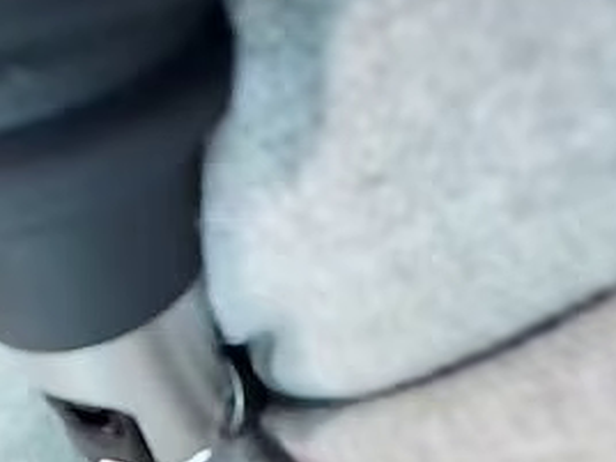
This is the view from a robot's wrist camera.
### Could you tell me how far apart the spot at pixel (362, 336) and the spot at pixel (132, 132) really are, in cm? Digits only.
3.2

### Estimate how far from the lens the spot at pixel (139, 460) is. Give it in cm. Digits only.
8.4

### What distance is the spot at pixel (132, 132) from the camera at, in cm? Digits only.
7.0

